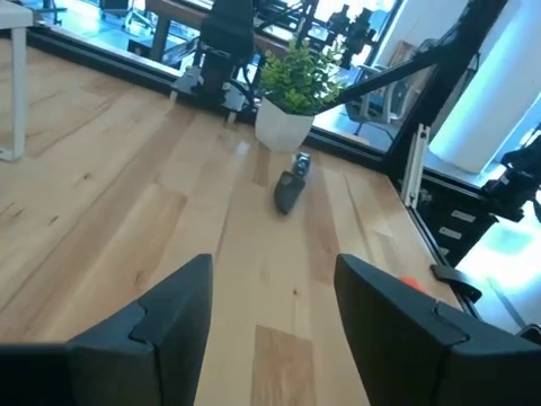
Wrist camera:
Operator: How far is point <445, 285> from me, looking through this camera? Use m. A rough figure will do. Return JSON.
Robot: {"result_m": 0.43}
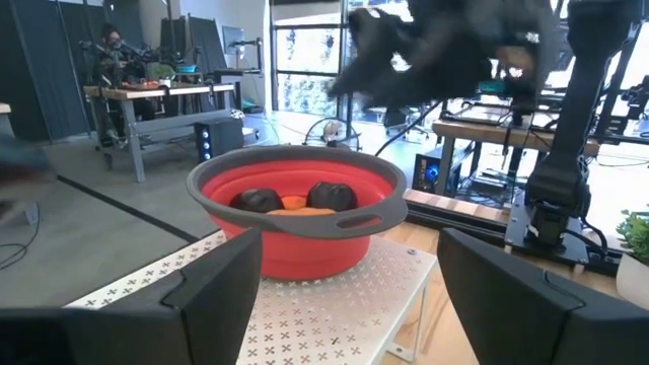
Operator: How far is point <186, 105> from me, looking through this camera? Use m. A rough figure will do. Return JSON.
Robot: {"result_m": 3.63}
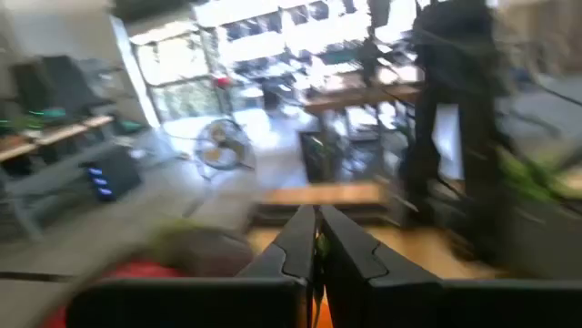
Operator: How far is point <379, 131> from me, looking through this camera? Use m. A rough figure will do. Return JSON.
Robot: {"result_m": 2.76}
